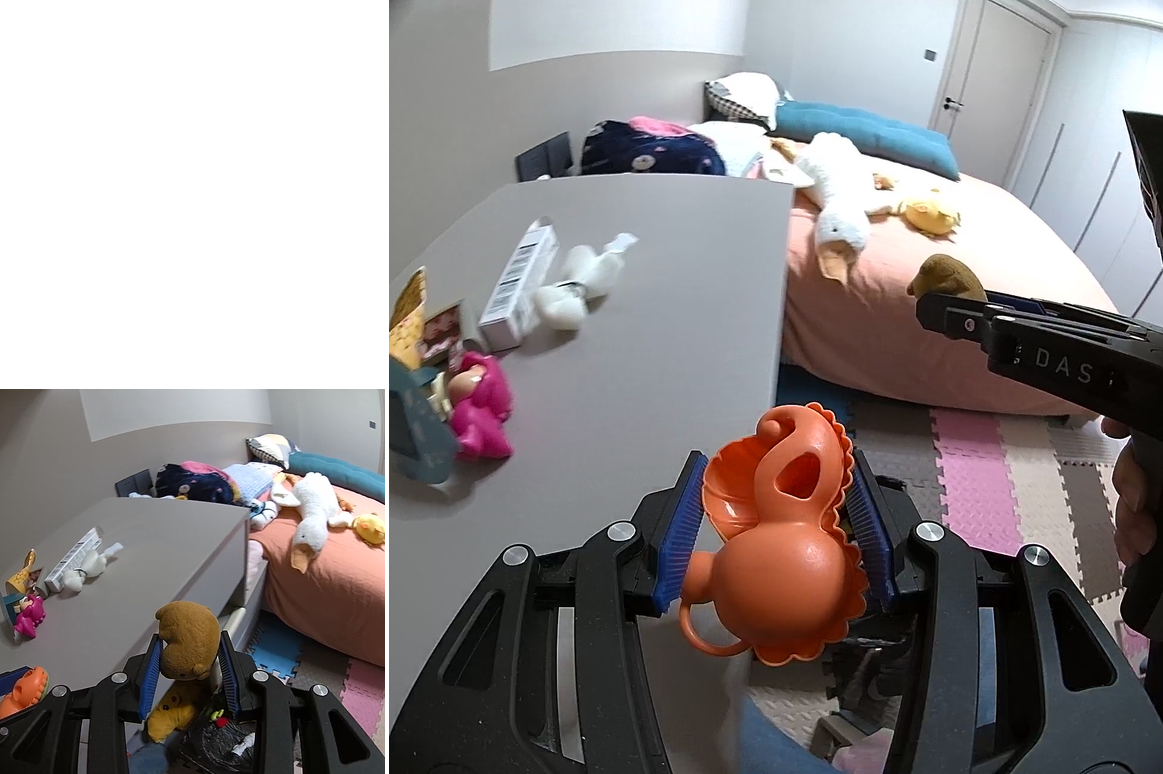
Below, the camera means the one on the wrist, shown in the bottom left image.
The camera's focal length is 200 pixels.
Q1. Ranking the white plush goose at pixel x=312, y=520 and the bed at pixel x=355, y=590 by distance from the camera, which comes out farther?
A1. the white plush goose

Q2. Is the black bag at pixel x=216, y=746 farther from the camera than the teal pillow at pixel x=339, y=472, or is it the other way around?
A2. the teal pillow

Q3. Please tell me the depth of point x=259, y=695 as seen from the camera.
A3. 69 mm

